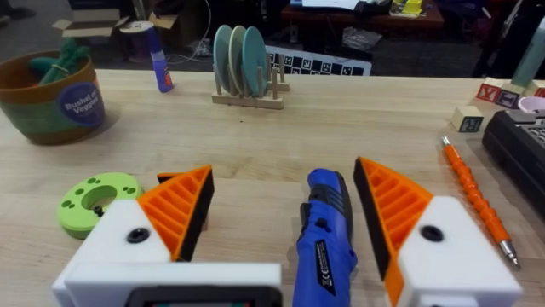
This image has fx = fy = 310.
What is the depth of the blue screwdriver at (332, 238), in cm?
30.4
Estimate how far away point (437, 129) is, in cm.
49.1
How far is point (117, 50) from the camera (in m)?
3.090
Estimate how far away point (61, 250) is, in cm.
32.8
